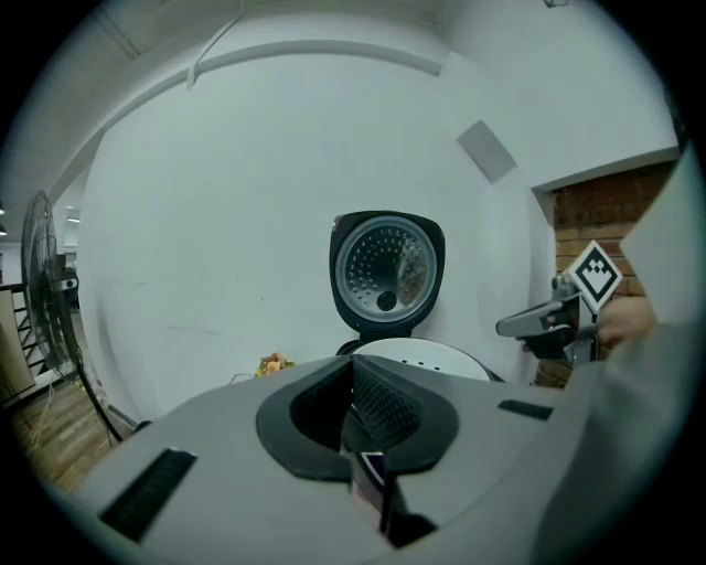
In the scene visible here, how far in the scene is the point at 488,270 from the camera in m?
0.546

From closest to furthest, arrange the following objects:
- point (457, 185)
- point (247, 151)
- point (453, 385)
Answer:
1. point (453, 385)
2. point (247, 151)
3. point (457, 185)

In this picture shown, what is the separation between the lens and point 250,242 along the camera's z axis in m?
0.429

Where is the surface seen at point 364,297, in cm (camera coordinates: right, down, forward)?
(3.0, 4.1, 36.2)

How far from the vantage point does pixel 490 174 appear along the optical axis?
0.494 m

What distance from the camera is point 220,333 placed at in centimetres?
43.2

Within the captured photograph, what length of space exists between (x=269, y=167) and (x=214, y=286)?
0.397m

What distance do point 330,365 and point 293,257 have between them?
402 millimetres

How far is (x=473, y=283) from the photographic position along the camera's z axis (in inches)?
21.25

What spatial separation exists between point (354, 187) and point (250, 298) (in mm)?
448

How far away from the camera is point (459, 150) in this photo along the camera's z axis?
495mm

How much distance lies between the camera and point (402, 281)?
369mm

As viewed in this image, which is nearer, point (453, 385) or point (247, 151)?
point (453, 385)

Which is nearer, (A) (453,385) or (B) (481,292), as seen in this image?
(A) (453,385)

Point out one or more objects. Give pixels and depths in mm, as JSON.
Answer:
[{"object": "tray", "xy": [430, 358], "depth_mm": 311}]

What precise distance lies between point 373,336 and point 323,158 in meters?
0.519

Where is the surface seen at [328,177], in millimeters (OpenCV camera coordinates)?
(-67, -301, 444)

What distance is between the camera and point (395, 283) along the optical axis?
1.205ft
